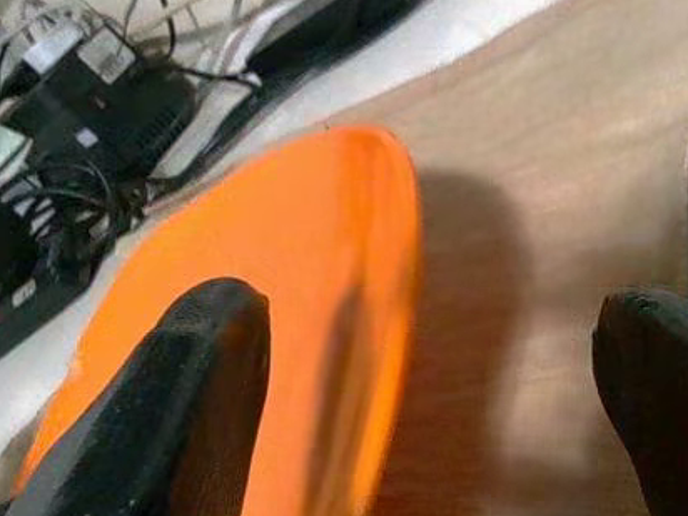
(1) I'm trying to figure out if pixel 348,9 or pixel 366,451 is closer to the camera. Which?
Solution: pixel 366,451
(2) If you stretched a string from pixel 348,9 straight to pixel 366,451, how long would it be, in m?
Solution: 0.35 m
(3) Estimate the camera's range to pixel 268,50. In m, please.
Solution: 0.46 m
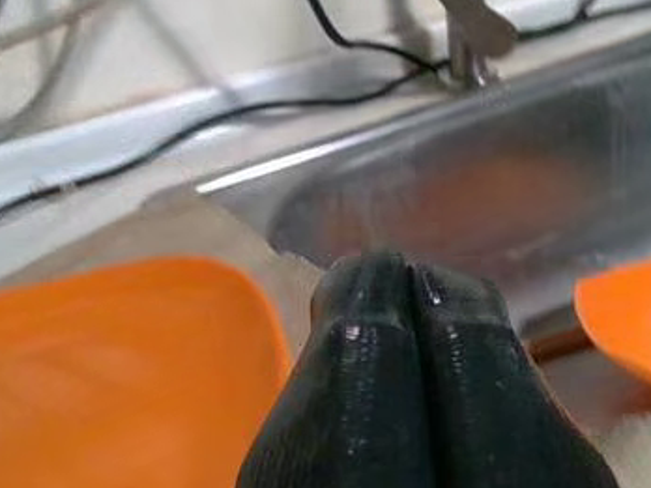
(4) I'm trying to figure out if pixel 578,444 or pixel 416,193 is closer to the camera. Which?
Solution: pixel 578,444
(5) If you stretched a string from pixel 578,444 straight to pixel 103,187, how long would it be, in m?
Solution: 0.45 m
(6) Estimate the camera's range to pixel 395,359. In m, please.
Solution: 0.07 m
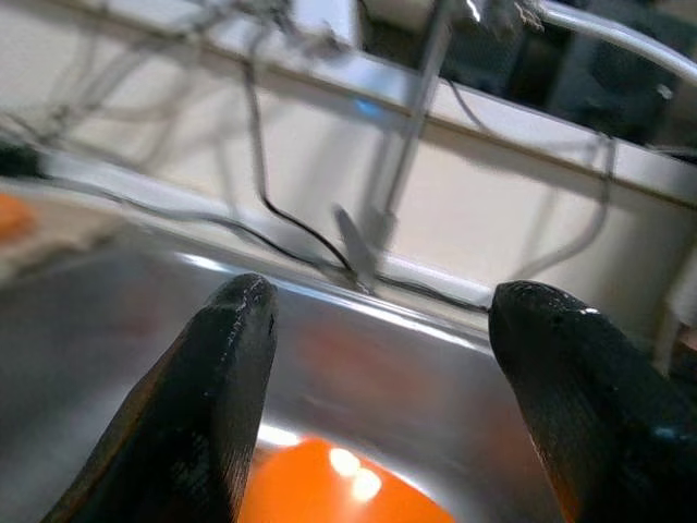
(7) I'm trying to figure out if pixel 316,143 or pixel 120,223 is closer to the camera. Which?
Solution: pixel 120,223
(8) If you stretched a string from pixel 183,196 straight to pixel 439,132, how long would it be, in m?
Solution: 0.31 m
(9) Estimate the camera's range to pixel 23,41. In m, please.
Solution: 0.49 m
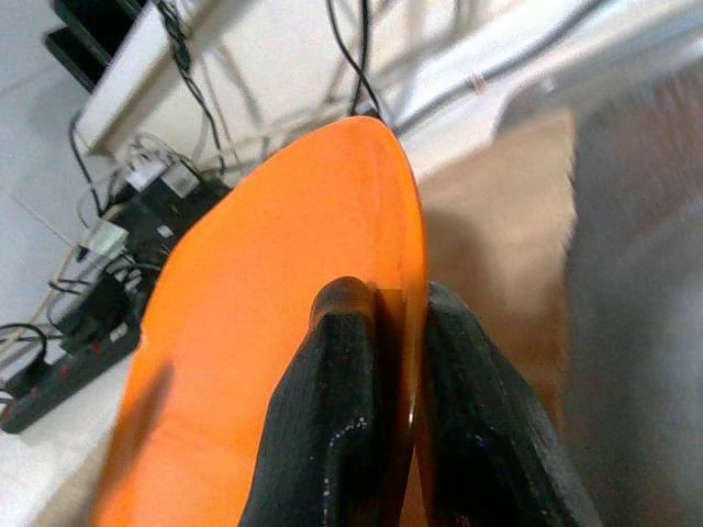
(10) I'm trying to figure out if pixel 614,31 or pixel 491,203 is closer to the camera. Which?
Solution: pixel 491,203
(11) If you stretched a string from pixel 484,356 straight to pixel 614,31, how long would it be, in m?
Solution: 0.31 m
(12) Estimate the camera's range to pixel 484,356. In m, please.
Solution: 0.07 m
